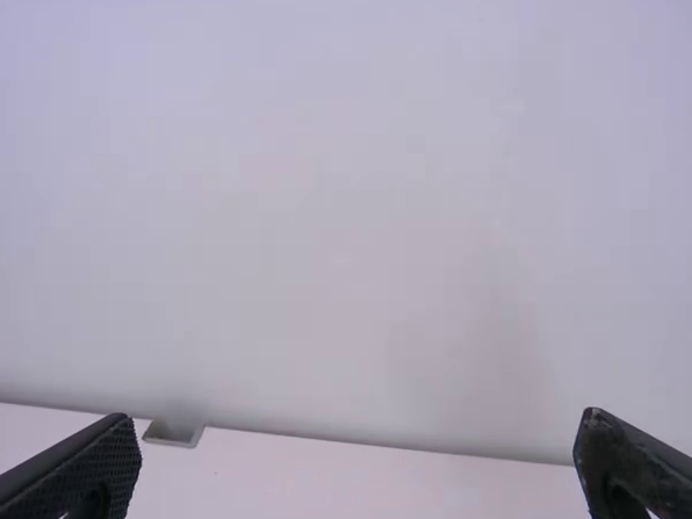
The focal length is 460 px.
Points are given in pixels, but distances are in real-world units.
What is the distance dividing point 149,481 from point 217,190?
31.2 centimetres

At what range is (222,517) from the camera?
0.439m

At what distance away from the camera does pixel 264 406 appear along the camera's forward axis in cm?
54.0

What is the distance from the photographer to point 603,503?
3.26 inches

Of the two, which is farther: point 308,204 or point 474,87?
point 308,204

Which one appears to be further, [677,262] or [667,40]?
[677,262]

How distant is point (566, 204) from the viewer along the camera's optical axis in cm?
39.5

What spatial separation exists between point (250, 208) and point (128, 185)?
121 millimetres

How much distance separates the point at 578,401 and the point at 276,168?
1.309 ft

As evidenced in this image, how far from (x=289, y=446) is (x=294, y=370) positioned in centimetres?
8.9

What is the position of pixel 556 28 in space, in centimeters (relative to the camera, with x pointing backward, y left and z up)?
(-34.6, -16.1, 17.6)

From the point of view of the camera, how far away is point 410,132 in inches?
15.25

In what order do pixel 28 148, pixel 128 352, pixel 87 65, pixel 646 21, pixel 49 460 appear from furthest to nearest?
pixel 128 352
pixel 28 148
pixel 87 65
pixel 646 21
pixel 49 460

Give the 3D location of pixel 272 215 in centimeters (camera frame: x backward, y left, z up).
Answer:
(-43.4, 7.0, 4.1)

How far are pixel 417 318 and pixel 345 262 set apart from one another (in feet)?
0.310

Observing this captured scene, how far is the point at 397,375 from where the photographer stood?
0.497 meters

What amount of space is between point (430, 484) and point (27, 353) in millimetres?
499

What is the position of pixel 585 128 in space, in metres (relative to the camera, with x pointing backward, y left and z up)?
(-0.368, -0.195, 0.107)

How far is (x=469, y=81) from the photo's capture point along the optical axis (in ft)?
1.204

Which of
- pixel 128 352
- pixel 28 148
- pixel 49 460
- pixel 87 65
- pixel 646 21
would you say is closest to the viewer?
pixel 49 460

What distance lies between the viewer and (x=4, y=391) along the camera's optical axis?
22.96 inches

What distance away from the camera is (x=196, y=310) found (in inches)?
19.38

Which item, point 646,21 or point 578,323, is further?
point 578,323
